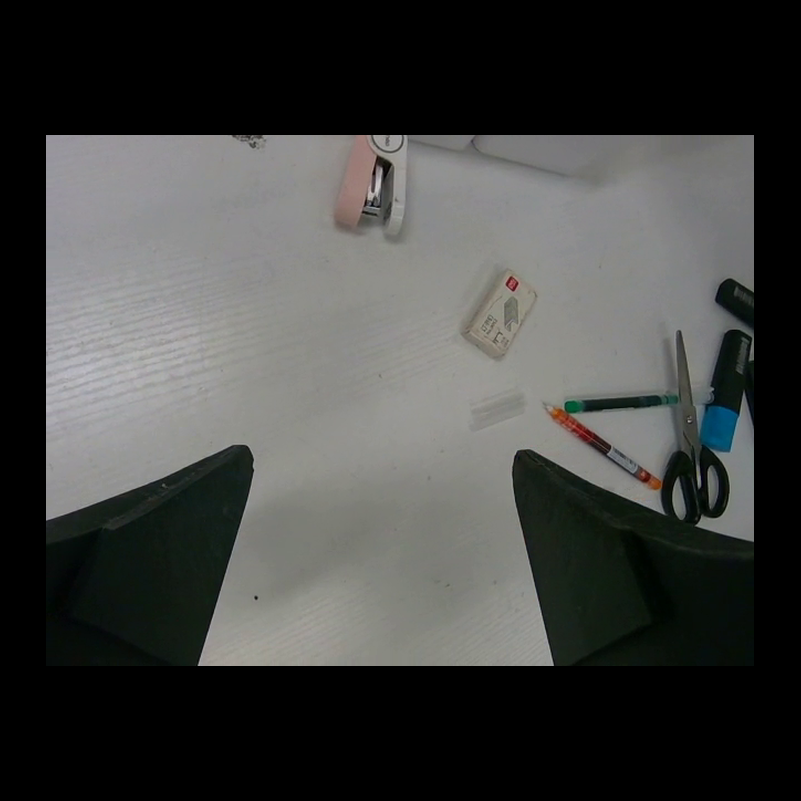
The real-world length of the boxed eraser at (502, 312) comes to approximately 0.06 metres.
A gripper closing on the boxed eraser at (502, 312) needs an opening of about 0.03 metres.
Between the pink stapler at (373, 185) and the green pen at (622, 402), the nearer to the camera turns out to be the pink stapler.
